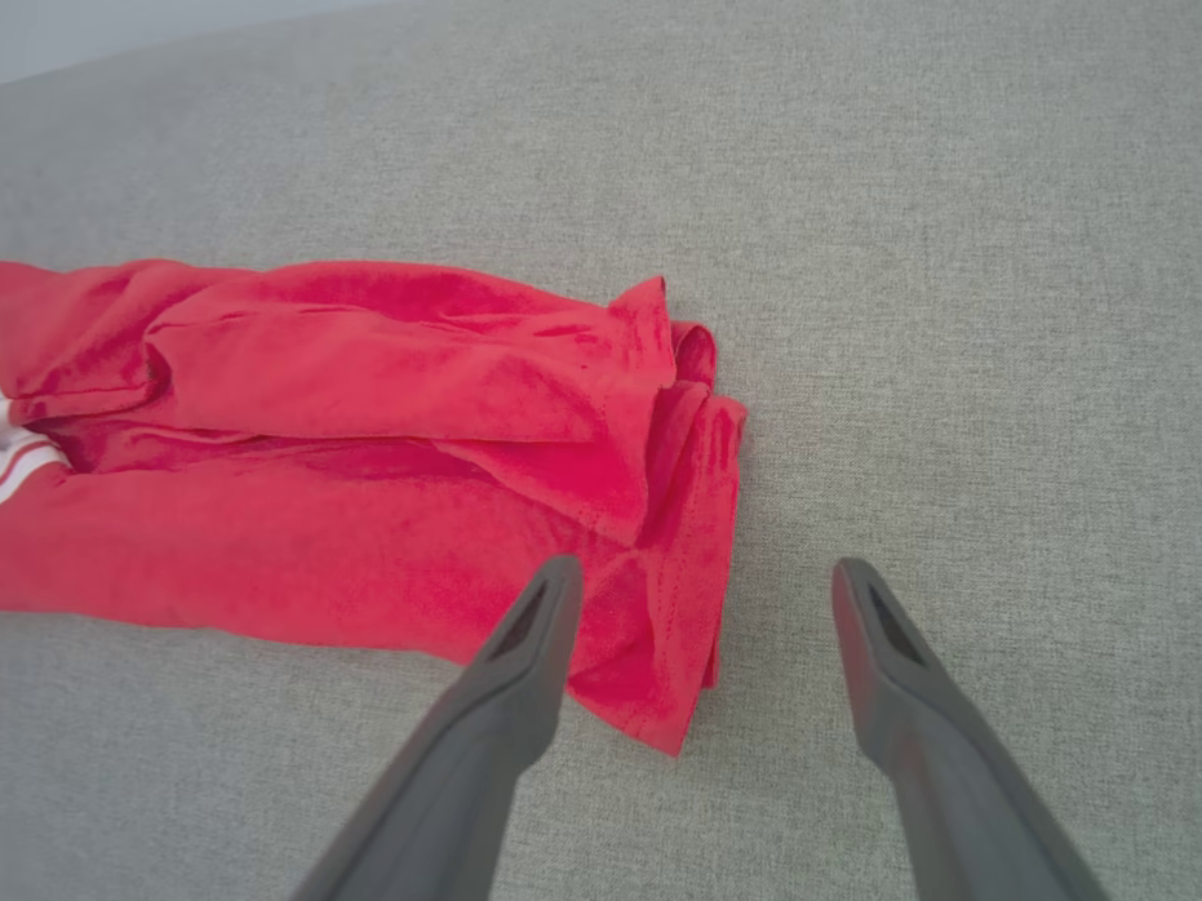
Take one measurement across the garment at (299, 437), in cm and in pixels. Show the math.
Actual span ≈ 13.5 cm
Edges: (278, 639), (318, 263)
Apparent span = √((318 − 278)² + (639 − 263)²) = 378 px
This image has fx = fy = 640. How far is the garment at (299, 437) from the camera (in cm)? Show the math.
Distance = focal length × actual span ÷ apparent span = 640 × 13.5 ÷ 378 = 22.9 cm
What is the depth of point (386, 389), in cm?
19.7
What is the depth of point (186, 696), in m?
0.221
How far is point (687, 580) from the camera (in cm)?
16.7
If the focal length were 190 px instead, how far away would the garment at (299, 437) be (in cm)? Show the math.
Distance = focal length × actual span ÷ apparent span = 190 × 13.5 ÷ 378 = 6.8 cm
